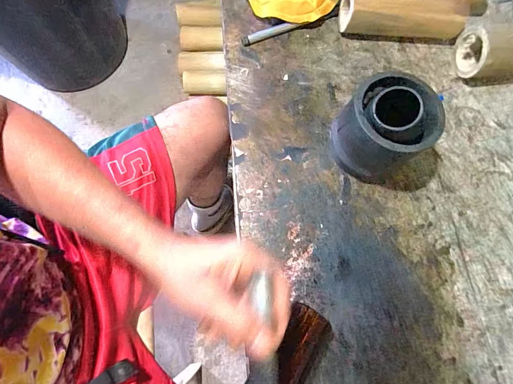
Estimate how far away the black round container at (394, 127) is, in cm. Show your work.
Edge pixels: (335, 160), (434, 90)
Actual size ≈ 15.0 cm
Size in pixels = √((434 − 335)² + (160 − 90)²) = 121 px
Focal length ≈ 320 px
Distance from the camera = focal length × actual size / size in pixels = 320 × 15.0 / 121 = 39.7 cm
